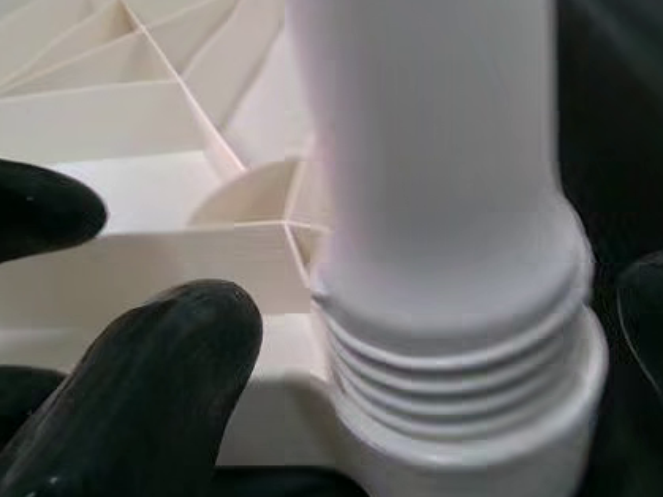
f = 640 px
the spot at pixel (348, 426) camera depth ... 0.13 meters
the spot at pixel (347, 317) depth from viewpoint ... 0.11 meters
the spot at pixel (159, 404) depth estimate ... 0.07 meters
